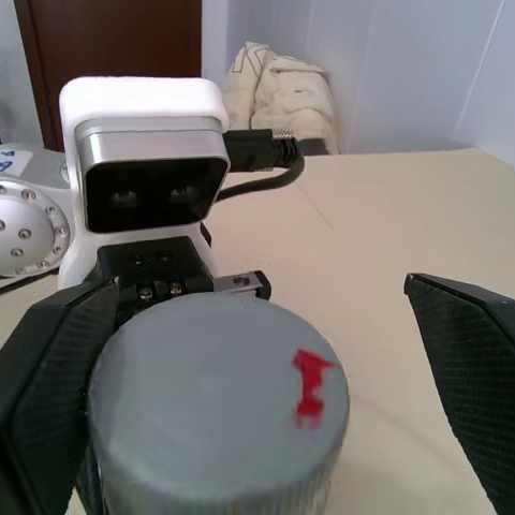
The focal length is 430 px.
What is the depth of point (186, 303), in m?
0.090
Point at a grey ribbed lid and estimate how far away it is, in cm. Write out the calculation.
Position in the image: (194, 392)
Endpoints: (89, 405), (348, 403)
Size in pixels = √((348 − 89)² + (405 − 403)²) = 259 px
True size ≈ 4.4 cm
Depth = focal length × true size ÷ size in pixels = 430 × 4.4 ÷ 259 = 7.3 cm
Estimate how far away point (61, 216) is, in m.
0.210
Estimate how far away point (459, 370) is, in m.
0.079
